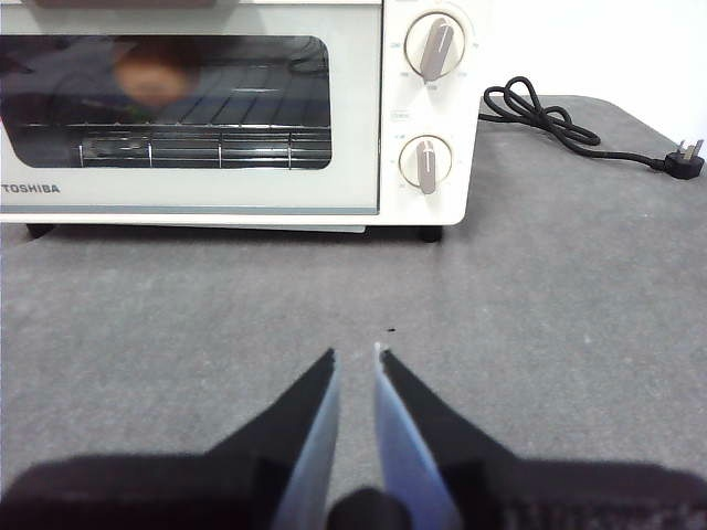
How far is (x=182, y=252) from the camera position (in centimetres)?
38.7

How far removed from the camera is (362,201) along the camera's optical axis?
1.196 feet

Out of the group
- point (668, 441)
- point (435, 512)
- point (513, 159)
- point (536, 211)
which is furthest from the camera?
point (513, 159)

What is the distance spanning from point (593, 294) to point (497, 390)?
125 mm

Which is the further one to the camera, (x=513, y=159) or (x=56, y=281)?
(x=513, y=159)

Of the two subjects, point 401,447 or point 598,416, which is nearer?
point 401,447

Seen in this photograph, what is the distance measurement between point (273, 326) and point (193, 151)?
0.442ft

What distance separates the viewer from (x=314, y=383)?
0.347 ft

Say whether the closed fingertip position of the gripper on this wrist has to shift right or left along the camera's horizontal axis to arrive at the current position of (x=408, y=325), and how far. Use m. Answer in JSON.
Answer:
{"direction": "right", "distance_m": 0.030}

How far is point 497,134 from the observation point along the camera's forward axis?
2.039 feet

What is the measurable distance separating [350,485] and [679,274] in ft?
0.97

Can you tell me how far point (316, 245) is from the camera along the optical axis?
1.303 feet

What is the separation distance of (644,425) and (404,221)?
0.20m

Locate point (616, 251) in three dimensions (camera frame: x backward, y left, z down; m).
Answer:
(-0.397, -0.202, -0.010)

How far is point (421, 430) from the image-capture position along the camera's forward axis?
88mm

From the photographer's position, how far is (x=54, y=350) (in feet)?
0.97

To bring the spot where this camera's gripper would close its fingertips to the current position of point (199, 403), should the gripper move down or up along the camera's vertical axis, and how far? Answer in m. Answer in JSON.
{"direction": "down", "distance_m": 0.048}

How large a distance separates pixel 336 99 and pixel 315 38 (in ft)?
0.13

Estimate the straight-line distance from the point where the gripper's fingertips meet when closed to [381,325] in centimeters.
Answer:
18.6

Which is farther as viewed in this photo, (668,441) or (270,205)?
(270,205)

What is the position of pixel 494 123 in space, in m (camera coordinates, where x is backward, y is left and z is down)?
(-0.653, -0.172, -0.184)

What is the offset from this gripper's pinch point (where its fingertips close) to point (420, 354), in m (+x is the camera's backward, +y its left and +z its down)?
(-0.163, -0.035, 0.029)

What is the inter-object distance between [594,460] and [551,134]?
0.48 metres

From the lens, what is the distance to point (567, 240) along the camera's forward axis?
0.41 meters

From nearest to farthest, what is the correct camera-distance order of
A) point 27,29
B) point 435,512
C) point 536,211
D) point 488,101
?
point 435,512 → point 27,29 → point 536,211 → point 488,101

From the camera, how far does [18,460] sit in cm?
23.4

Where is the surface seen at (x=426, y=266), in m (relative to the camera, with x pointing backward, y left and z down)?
(-0.375, -0.049, 0.002)
